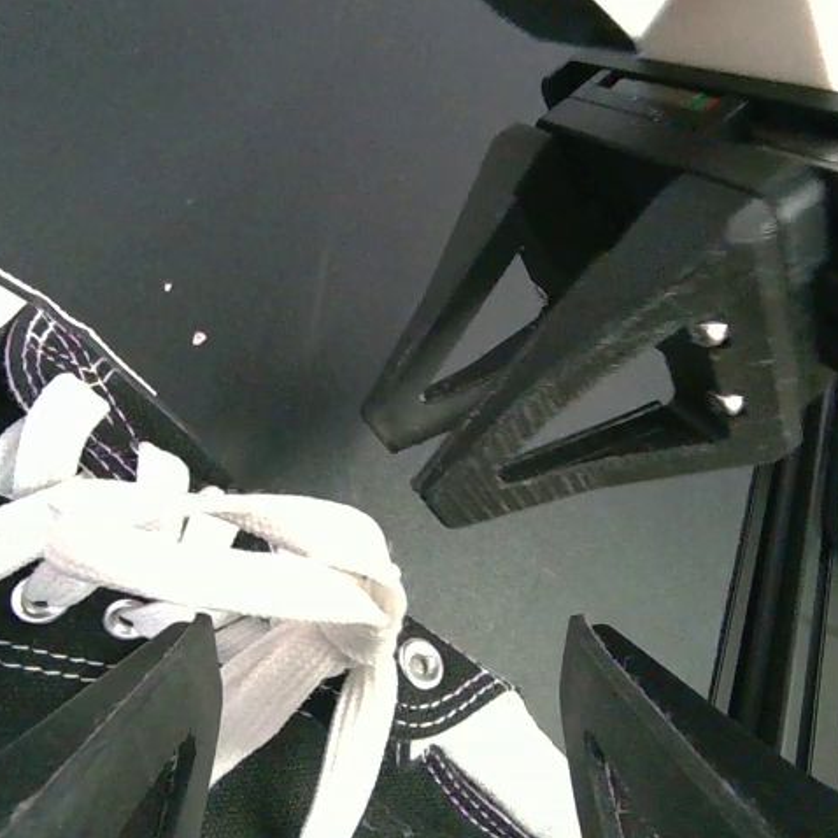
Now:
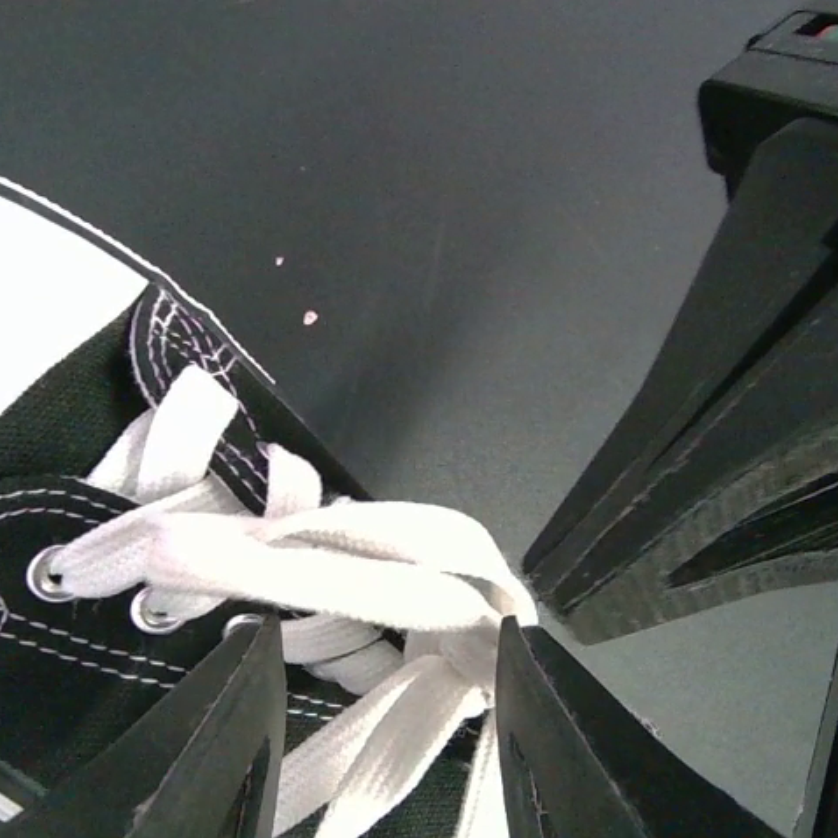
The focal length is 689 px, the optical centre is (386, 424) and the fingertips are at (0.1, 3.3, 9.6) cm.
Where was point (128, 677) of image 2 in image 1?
[11, 666]
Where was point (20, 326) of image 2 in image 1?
out of view
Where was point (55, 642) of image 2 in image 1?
out of view
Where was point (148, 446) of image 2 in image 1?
[21, 446]
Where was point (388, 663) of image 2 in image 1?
[256, 634]
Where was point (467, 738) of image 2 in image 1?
[327, 694]
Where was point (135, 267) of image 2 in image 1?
[14, 290]
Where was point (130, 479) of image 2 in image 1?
[7, 478]
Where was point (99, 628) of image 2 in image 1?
out of view
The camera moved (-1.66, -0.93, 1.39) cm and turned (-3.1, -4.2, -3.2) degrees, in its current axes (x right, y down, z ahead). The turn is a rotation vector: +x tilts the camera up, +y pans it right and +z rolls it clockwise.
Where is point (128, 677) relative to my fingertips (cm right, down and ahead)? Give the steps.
In image 1: (11, 666)
Lens distortion: small
With the camera's turn undone = (11, 666) rotated by (3.1, 4.2, 3.2) degrees = (68, 598)
Disparity in y = 598 - 677 = -79 px
Pixels from centre = 598 - 424 = 174 px
Depth = (focal length * move down - pixels from centre * move ahead) / disparity = (689 * (-0.93) - 174 * 1.39) / (-79) = (-640.77 - 241.86) / (-79) = -882.63 / (-79) = 11.2 cm
Right of the camera = (x - centre x) * depth / focal length = (128 - 386) * 11.2 / 689 = -4.2 cm
Down from the camera = (y - centre y) * depth / focal length = (677 - 424) * 11.2 / 689 = 4.1 cm
From the fingertips = (right, down, depth) - fingertips = (-4.2, 4.1, 11.2) - (0.1, 3.3, 9.6) = (-4.3, 0.8, 1.6) cm
If I closed now, would that point be between the fingertips? maybe
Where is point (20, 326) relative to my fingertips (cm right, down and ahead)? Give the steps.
In image 1: out of view, so can't triangulate
Depth by eye: about 11.0 cm
Right of the camera = (x - centre x) * depth / focal length = (20 - 386) * 11.0 / 689 = -5.8 cm
Down from the camera = (y - centre y) * depth / focal length = (326 - 424) * 11.0 / 689 = -1.6 cm
From the fingertips = (right, down, depth) - fingertips = (-5.8, -1.6, 11.0) - (0.1, 3.3, 9.6) = (-5.9, -4.9, 1.4) cm
If I closed now, would that point be between the fingertips? no
